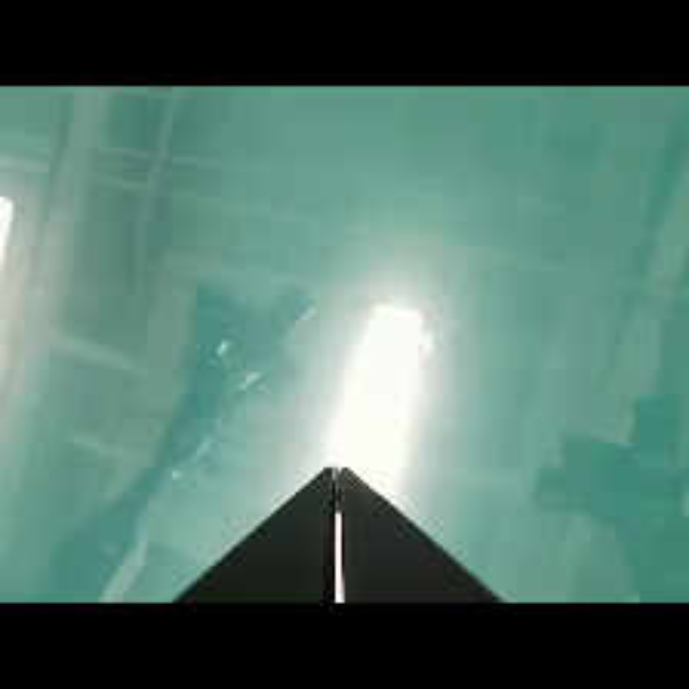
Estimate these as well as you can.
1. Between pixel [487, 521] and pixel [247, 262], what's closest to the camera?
pixel [487, 521]
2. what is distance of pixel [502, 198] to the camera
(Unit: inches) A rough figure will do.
14
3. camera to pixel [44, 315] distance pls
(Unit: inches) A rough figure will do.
19
